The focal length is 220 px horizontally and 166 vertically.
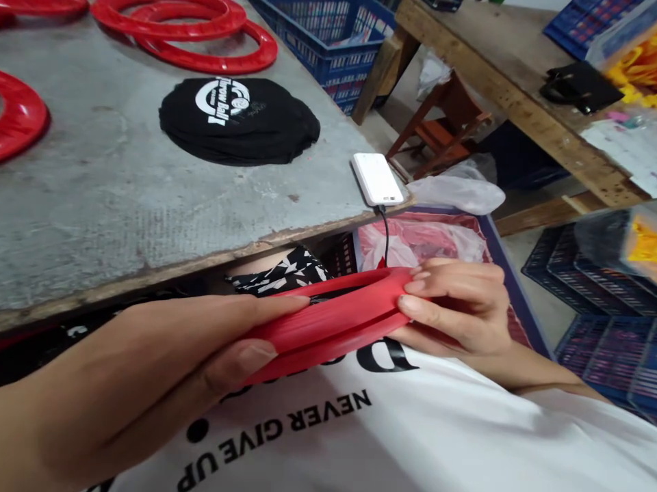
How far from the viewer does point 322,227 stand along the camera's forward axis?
14.53 inches

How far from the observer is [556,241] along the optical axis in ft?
4.327

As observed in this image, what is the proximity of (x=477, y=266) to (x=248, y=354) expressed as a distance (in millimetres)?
155

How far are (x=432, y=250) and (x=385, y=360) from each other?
2.743 feet

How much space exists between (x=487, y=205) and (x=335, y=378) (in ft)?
2.812

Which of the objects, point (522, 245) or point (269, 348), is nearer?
point (269, 348)

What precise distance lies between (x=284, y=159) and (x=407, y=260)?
24.61 inches

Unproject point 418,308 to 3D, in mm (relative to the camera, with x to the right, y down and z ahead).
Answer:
(54, 50, 129)

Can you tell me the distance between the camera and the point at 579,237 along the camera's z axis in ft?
3.796

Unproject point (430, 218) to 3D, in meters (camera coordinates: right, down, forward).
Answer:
(0.425, -0.153, 0.891)

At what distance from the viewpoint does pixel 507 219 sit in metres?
1.015

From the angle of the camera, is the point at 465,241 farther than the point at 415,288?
Yes

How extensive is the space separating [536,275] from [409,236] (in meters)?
1.053

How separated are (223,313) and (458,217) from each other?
1.035m

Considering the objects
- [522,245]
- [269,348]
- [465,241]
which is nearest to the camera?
[269,348]

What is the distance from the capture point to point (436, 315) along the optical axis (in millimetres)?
128

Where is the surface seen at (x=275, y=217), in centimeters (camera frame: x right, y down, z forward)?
(-8.8, -6.3, 35.6)

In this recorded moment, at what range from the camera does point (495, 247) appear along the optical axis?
825 mm

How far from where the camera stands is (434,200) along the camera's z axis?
2.706 feet

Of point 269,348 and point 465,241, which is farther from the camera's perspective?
point 465,241

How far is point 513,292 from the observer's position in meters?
0.775

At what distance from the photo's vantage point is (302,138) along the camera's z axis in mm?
401

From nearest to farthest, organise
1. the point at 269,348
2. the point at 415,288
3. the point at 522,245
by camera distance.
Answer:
1. the point at 269,348
2. the point at 415,288
3. the point at 522,245
